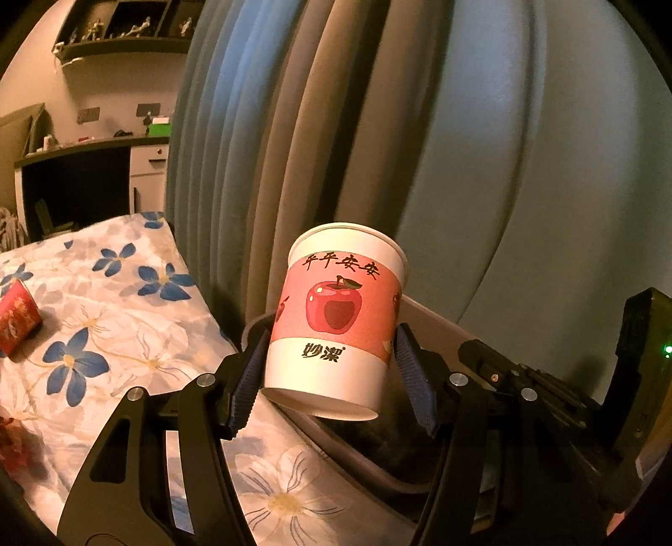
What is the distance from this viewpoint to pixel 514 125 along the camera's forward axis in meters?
0.202

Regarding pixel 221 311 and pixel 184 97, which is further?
pixel 184 97

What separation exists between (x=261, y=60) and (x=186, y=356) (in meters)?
0.491

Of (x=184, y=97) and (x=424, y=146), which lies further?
(x=184, y=97)

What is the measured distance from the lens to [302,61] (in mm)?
294

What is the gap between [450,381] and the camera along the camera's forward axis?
72 millimetres

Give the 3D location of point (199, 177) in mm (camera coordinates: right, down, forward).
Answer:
(-383, -258, 635)

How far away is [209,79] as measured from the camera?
544 millimetres

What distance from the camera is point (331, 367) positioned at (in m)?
0.088

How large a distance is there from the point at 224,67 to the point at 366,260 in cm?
69.2

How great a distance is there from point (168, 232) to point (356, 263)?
0.459 m

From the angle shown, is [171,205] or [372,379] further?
[171,205]

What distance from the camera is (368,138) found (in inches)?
11.20

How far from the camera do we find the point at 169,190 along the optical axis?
0.968 meters

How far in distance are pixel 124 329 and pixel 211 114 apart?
0.577m

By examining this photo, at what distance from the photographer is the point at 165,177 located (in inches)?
40.27

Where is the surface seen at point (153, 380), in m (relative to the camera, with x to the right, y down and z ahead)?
(-0.171, 0.108, 0.183)

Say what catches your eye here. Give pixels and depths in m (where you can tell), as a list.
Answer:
- small red cup (17, 317)
- curtain (420, 126): 0.281 m
- paper cup (336, 324): 0.096 m
- bin (437, 324): 0.323 m
